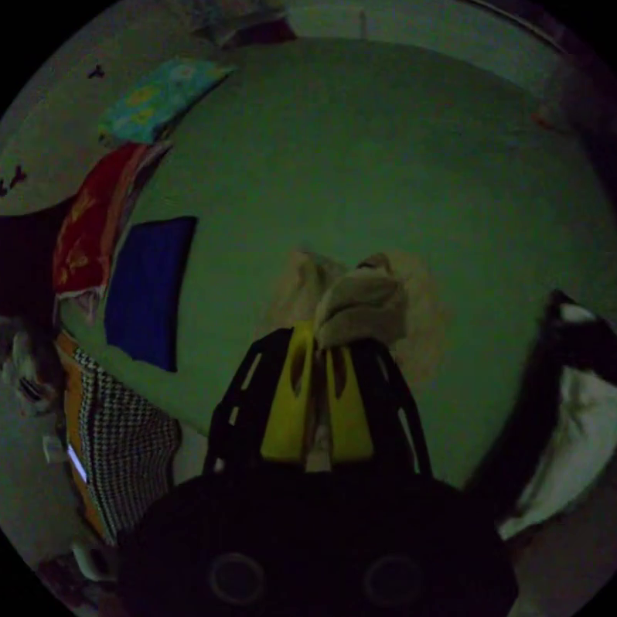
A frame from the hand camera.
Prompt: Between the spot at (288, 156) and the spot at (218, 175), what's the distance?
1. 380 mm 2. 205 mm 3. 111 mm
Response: 2.

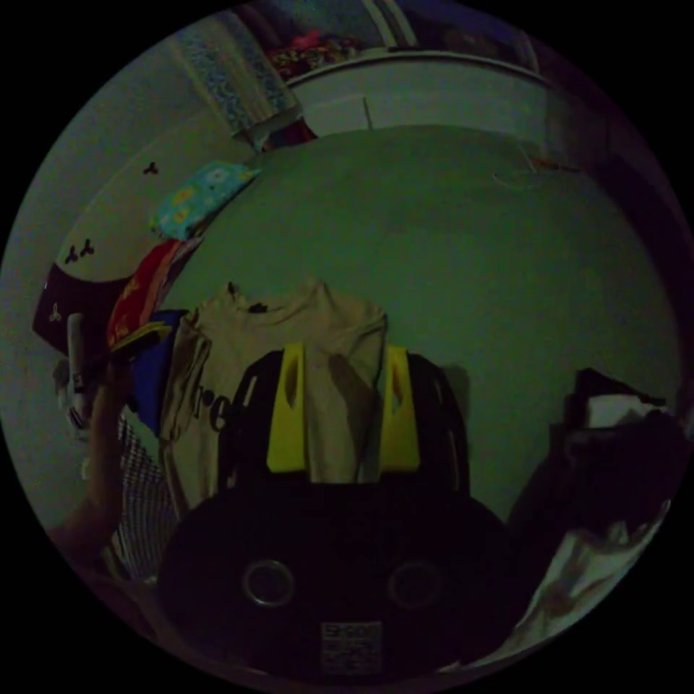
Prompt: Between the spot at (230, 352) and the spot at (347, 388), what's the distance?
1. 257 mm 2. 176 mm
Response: 1.

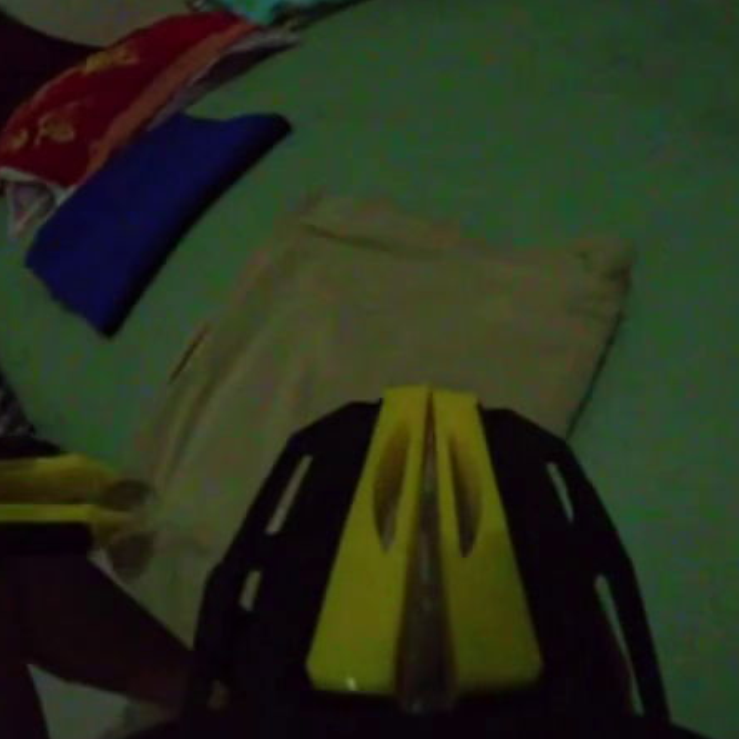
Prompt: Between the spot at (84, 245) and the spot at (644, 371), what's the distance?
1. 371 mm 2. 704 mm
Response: 2.

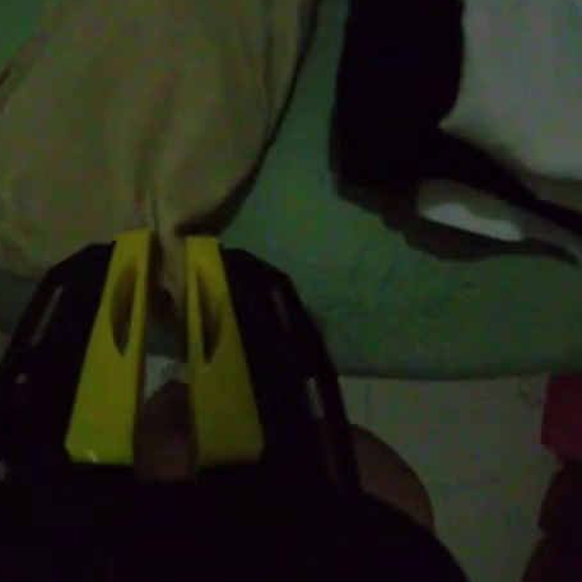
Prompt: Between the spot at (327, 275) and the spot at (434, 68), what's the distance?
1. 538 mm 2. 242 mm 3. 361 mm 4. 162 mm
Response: 4.

